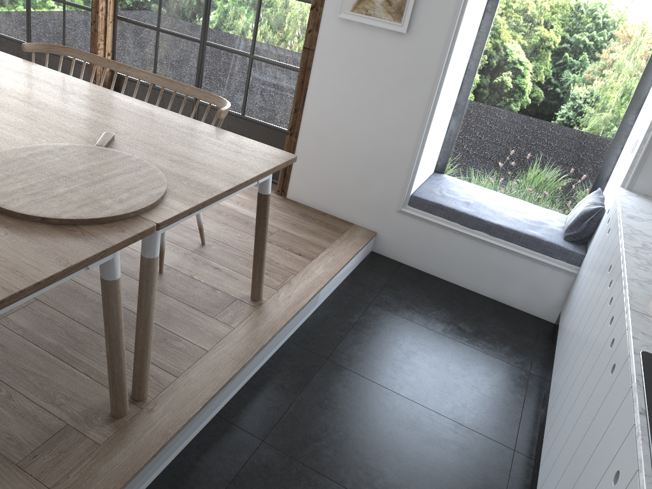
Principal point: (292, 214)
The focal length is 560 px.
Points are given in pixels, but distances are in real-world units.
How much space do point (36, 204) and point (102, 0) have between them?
3.05 meters

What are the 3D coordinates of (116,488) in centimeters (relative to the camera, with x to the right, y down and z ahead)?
(-54, 84, 171)

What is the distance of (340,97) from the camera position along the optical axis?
3.50 metres

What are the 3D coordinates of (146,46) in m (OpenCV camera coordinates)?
(-1.11, -1.26, 4.24)

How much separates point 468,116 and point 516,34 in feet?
1.90

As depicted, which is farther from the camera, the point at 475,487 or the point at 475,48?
the point at 475,48

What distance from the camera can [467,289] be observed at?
11.5 feet

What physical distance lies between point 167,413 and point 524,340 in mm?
2035

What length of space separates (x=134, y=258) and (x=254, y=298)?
665 mm

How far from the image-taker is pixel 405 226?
11.7 ft

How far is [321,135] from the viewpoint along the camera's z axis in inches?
143

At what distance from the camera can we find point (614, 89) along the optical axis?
3.33 meters

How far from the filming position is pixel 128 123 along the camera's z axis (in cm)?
244

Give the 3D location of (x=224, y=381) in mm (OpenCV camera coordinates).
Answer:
(-269, 654, 2206)

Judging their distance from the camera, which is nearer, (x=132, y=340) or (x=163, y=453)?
(x=163, y=453)

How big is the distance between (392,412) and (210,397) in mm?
812

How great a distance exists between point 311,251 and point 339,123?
2.80 feet

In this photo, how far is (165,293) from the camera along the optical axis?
2.66 meters

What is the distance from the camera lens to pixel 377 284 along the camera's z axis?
132 inches

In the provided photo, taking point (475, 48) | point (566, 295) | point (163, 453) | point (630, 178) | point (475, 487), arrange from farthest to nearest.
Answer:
point (475, 48) → point (566, 295) → point (630, 178) → point (475, 487) → point (163, 453)

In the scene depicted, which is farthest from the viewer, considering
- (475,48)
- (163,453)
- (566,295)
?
(475,48)

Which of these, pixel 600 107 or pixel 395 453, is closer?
pixel 395 453

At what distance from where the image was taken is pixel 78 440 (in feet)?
6.04
